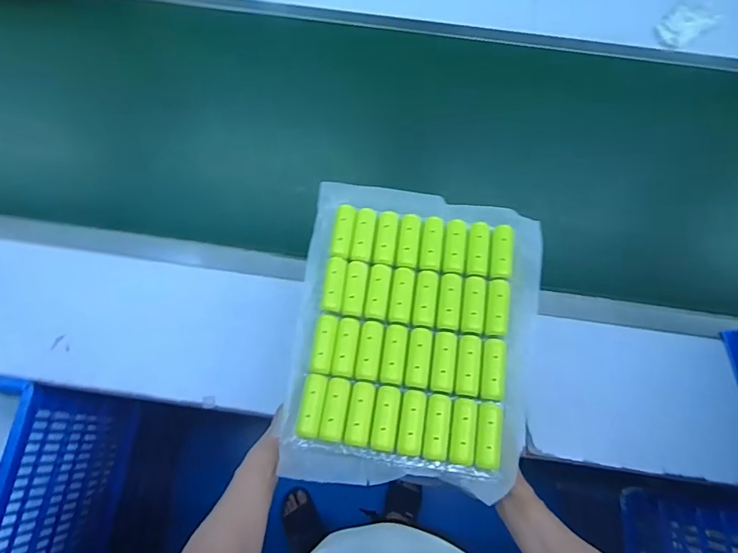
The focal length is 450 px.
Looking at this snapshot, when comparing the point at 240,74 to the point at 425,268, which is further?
the point at 240,74

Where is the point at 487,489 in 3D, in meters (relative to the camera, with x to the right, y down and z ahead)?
(0.143, 0.258, 0.545)

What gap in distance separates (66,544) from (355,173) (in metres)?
1.018

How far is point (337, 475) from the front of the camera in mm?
570

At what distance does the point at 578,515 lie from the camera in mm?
1388

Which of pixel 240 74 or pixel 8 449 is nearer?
pixel 8 449

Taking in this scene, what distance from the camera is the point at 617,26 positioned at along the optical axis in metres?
1.127

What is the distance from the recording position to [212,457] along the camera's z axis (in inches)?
61.38

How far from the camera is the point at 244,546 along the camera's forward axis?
1.630 feet

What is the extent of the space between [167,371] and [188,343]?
2.41 inches

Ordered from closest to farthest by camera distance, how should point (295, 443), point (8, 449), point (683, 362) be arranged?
point (295, 443) < point (8, 449) < point (683, 362)

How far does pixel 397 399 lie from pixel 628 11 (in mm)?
1167

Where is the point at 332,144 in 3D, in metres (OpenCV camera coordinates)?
(-0.090, -0.323, 1.104)

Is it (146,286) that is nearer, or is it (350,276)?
(350,276)

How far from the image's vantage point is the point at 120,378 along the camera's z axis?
2.647ft

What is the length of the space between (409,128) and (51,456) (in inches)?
39.99

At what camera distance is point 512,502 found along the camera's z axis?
0.574m

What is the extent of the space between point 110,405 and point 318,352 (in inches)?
28.42

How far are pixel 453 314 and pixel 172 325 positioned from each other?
55.1 centimetres

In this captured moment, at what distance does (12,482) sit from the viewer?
29.04 inches

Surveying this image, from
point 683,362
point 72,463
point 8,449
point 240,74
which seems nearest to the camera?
point 8,449

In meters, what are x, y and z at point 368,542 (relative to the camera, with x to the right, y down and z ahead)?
(0.000, 0.281, 0.475)

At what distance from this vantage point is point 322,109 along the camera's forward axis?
3.551ft
